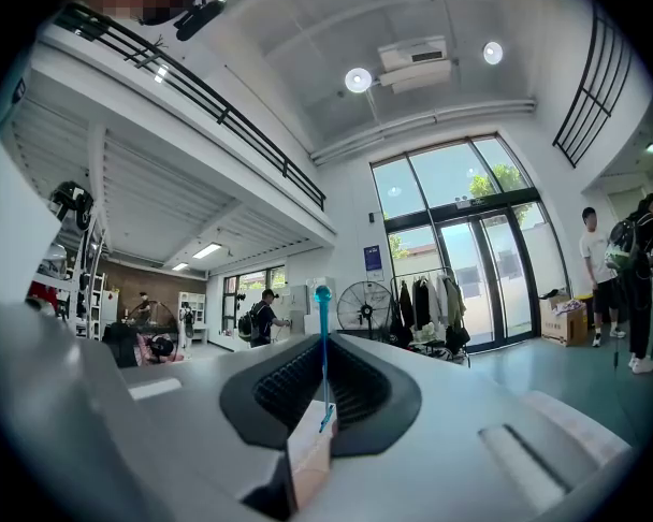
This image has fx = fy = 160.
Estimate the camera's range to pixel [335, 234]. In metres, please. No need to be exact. 3.27 m
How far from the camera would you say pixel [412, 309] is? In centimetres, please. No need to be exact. 222 cm
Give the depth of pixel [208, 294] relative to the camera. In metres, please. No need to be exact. 5.18 m
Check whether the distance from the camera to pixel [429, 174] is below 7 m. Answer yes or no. yes
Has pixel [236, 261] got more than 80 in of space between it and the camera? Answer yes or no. yes
